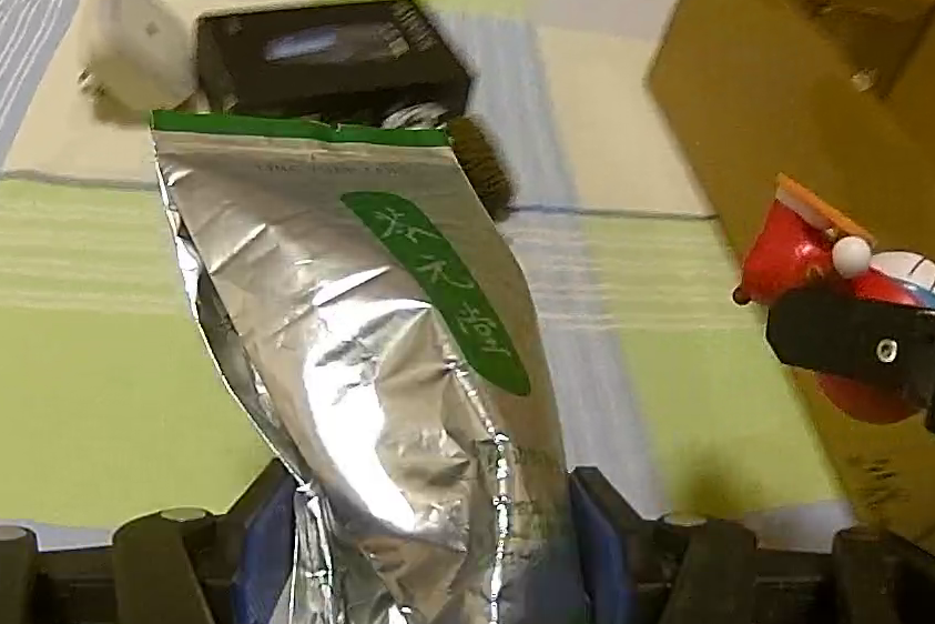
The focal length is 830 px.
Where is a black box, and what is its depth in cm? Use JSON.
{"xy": [377, 60], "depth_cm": 39.4}
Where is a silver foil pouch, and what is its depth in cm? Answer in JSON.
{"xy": [364, 311], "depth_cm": 14.4}
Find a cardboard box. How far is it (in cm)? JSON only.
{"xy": [814, 60], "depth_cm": 34.3}
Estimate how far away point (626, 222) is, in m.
0.424
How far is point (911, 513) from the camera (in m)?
0.287
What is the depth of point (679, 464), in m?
0.331
